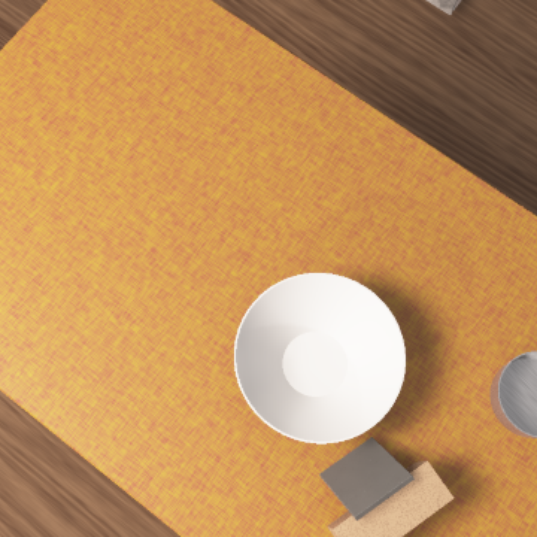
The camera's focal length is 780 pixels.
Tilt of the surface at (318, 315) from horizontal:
46°
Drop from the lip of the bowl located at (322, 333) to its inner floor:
5.4 cm
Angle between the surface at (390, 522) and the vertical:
90°
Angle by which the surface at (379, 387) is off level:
48°
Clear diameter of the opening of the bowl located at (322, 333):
16.6 cm
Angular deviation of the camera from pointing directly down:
16°
